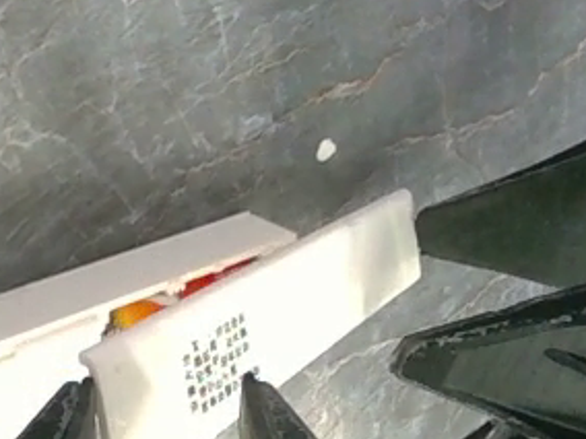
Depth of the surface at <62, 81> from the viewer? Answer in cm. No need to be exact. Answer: 19 centimeters
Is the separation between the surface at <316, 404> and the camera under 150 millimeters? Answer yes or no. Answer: no
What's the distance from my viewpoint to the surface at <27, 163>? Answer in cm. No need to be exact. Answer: 19 centimeters
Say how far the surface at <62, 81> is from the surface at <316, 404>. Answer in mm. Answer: 148 millimeters
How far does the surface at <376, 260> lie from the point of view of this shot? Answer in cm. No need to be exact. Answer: 24 centimeters
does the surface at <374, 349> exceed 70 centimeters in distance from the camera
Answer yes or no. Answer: no
